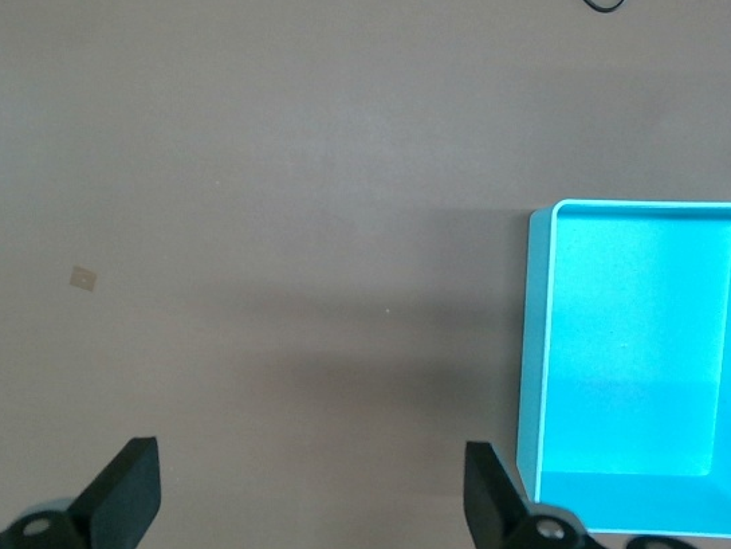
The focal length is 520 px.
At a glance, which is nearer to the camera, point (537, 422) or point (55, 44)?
point (537, 422)

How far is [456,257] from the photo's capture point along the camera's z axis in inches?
22.82

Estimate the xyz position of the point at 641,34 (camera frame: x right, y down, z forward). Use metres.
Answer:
(0.292, -0.254, 0.547)

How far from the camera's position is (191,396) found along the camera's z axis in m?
0.606

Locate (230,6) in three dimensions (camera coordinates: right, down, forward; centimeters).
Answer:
(-14.7, -29.1, 55.1)

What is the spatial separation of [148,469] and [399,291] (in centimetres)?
45.6

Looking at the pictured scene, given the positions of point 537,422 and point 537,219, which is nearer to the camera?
point 537,422

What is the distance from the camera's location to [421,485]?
2.013 feet

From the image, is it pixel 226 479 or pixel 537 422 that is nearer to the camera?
pixel 537 422

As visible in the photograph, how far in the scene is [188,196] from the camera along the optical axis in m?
0.578

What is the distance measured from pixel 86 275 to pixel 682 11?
714 millimetres

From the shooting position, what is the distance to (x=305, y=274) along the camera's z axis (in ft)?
1.921

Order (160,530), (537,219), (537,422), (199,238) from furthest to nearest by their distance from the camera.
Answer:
(160,530) → (199,238) → (537,219) → (537,422)

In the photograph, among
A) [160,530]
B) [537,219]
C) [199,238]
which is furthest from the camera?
[160,530]

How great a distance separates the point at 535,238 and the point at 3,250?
0.601 meters

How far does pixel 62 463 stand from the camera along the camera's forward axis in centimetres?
62.0

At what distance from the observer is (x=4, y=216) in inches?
23.02

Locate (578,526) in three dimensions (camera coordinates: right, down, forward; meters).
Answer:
(0.046, 0.055, 0.114)

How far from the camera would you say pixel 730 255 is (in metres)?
0.575

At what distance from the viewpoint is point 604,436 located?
60.2 cm

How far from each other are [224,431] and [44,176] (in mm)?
360

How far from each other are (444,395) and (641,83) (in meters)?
0.401

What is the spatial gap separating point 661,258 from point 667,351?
105mm
